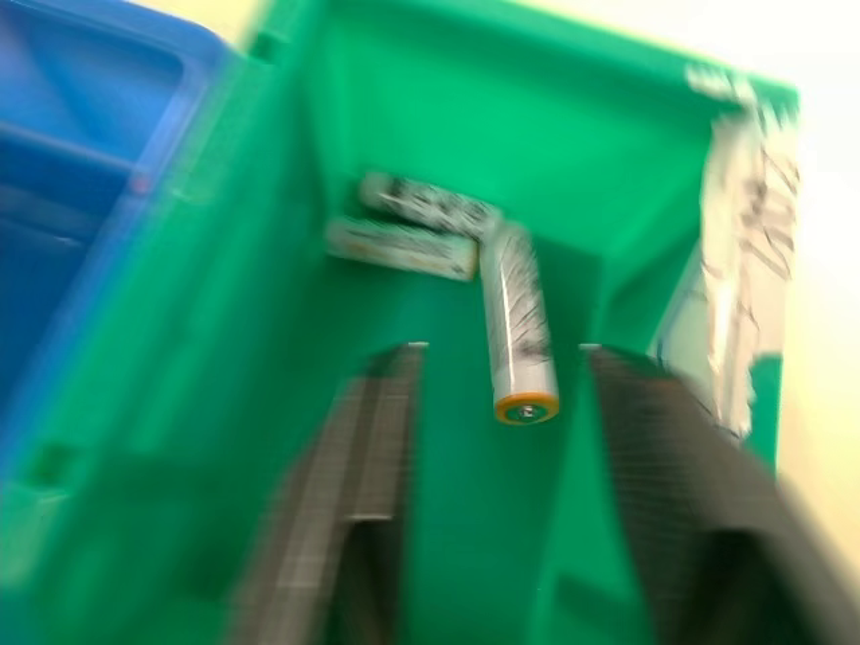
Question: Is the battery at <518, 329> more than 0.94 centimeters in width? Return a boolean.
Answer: true

